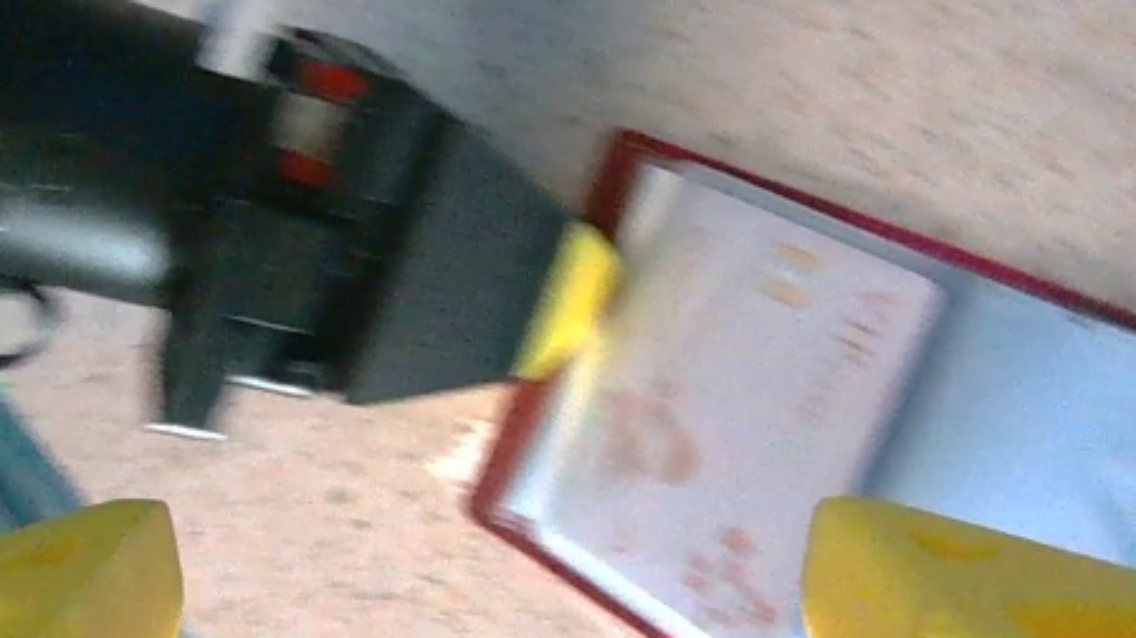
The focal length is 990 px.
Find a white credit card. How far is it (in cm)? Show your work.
Position in the image: (737, 396)
Edge pixels: (633, 611), (803, 226)
Apparent size = √((803 − 633)² + (611 − 226)²) = 421 px
True size ≈ 9.1 cm
Distance = focal length × true size ÷ apparent size = 990 × 9.1 ÷ 421 = 21.4 cm
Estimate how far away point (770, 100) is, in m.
0.223
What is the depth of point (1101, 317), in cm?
18.7
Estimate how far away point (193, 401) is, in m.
0.159
